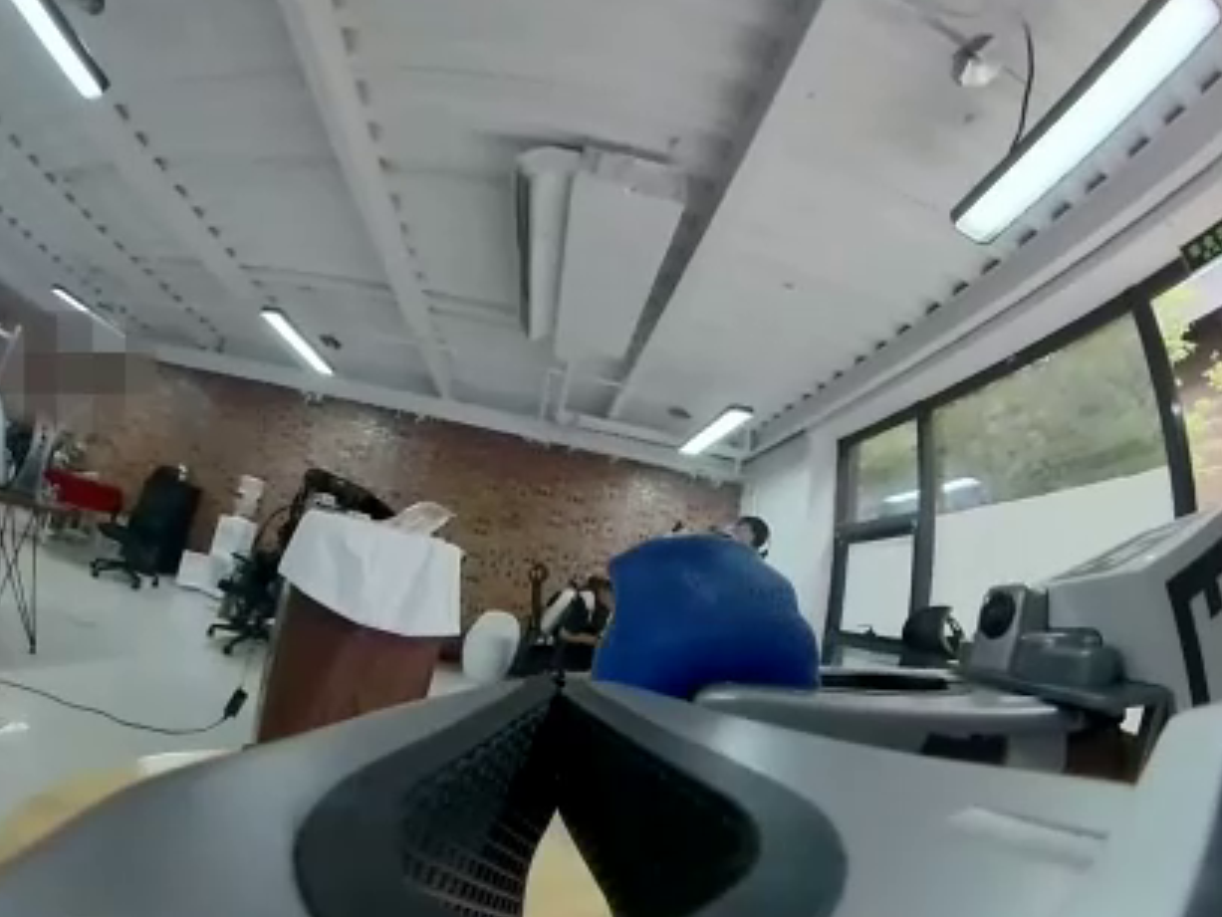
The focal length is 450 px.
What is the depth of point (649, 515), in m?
4.691
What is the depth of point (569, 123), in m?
1.737
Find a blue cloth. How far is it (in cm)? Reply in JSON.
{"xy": [706, 616], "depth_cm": 12.6}
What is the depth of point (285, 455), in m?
4.543
